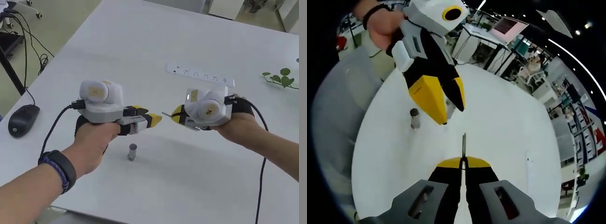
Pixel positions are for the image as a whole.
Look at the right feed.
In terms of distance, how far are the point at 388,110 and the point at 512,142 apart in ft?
1.381

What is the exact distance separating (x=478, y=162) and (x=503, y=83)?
21.47 inches

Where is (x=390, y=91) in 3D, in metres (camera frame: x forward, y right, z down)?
(0.246, -0.223, -0.071)

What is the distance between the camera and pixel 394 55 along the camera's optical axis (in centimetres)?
6.8

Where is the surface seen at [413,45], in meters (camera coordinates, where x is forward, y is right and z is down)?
(0.071, -0.047, -0.067)

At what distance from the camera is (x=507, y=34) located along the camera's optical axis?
17.30 inches

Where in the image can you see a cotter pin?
[464,146]

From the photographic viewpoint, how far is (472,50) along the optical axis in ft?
5.383

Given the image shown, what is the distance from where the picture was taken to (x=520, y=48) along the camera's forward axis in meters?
1.179

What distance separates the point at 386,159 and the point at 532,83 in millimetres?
3983

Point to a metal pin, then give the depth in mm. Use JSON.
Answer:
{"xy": [451, 110], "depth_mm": 241}

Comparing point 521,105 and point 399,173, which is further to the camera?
point 521,105

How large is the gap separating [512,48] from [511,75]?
798 millimetres

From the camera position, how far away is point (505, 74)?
6.705ft

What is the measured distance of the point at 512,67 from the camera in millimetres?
1864

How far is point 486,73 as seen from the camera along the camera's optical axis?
1.658 feet

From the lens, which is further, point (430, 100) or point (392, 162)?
point (392, 162)

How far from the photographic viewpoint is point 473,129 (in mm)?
292

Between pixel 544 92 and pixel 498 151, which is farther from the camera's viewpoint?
pixel 544 92
